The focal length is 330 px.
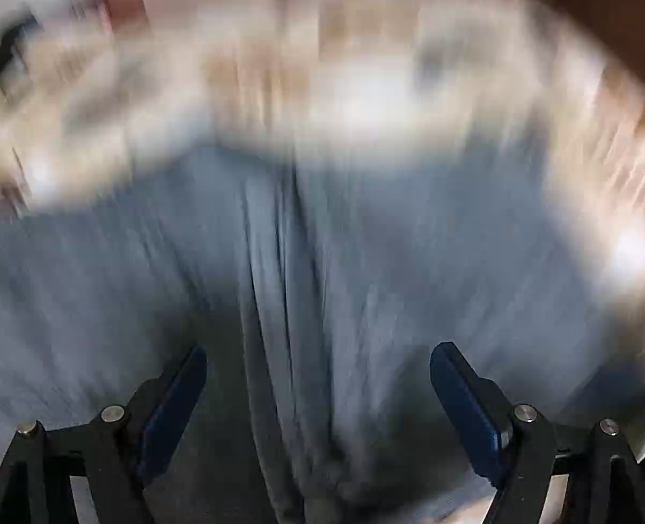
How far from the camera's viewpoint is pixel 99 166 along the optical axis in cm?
20.6

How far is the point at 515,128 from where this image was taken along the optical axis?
0.701ft

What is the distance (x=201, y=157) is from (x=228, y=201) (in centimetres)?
3.9

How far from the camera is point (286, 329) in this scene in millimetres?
142

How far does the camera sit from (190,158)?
0.606 feet

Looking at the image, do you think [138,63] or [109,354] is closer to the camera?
[109,354]

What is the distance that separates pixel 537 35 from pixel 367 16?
26.1cm

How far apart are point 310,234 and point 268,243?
0.02 meters

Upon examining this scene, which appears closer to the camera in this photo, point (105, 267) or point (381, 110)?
point (105, 267)

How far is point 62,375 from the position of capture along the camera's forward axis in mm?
119

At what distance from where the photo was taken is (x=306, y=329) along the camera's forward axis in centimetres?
14.2

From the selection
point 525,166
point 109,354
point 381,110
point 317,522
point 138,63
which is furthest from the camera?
point 138,63

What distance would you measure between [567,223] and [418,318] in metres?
0.13

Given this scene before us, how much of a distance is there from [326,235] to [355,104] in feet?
0.40

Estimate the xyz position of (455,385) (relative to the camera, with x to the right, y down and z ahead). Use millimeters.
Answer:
(42, 39, 92)

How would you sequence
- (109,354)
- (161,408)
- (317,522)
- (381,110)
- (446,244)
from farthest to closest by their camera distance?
(381,110) > (446,244) > (109,354) > (317,522) > (161,408)

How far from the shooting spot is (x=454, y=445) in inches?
4.60

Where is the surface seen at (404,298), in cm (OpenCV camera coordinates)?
(3.8, 1.7, 14.9)

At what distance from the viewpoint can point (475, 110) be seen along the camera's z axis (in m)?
0.22

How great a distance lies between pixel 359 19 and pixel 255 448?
1.365ft

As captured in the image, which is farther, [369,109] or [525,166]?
[369,109]

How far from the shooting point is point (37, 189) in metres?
0.20

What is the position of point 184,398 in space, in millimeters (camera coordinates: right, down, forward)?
(-43, 42, 90)
